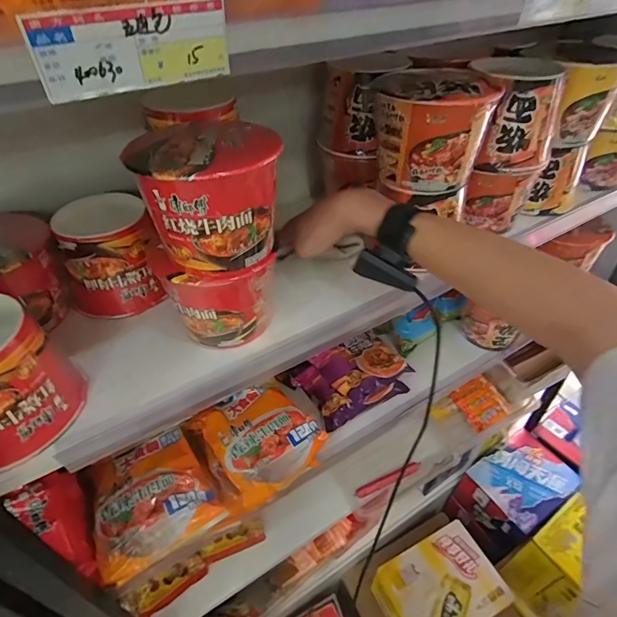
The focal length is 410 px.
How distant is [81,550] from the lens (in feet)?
1.677

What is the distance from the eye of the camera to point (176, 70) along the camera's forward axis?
24.0 centimetres

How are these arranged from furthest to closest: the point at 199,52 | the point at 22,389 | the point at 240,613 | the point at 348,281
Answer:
1. the point at 240,613
2. the point at 348,281
3. the point at 22,389
4. the point at 199,52

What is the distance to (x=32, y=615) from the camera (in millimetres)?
433

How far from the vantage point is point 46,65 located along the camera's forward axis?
0.674 ft

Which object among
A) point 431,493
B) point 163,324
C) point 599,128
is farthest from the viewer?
point 431,493

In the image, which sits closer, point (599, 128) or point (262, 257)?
point (262, 257)

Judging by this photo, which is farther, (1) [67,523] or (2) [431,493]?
(2) [431,493]

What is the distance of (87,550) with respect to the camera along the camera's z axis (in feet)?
1.695

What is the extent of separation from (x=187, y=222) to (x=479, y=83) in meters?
0.367

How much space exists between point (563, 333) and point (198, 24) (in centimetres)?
34.8

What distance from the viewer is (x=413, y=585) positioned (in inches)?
40.08

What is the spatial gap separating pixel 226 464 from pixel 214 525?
0.078m

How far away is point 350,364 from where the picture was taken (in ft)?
2.360

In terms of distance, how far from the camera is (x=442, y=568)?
1.036 metres

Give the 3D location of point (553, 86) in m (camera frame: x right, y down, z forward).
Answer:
(0.295, -0.268, 0.493)

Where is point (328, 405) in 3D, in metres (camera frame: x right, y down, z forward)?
(0.034, 0.166, 0.703)

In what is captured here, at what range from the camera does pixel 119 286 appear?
47.3cm

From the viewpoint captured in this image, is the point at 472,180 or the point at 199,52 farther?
the point at 472,180

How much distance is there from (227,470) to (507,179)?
558mm

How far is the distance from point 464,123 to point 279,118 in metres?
0.297

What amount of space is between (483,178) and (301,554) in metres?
0.823

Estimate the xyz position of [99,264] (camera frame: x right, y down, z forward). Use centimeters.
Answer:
(-23.4, -5.0, 45.3)
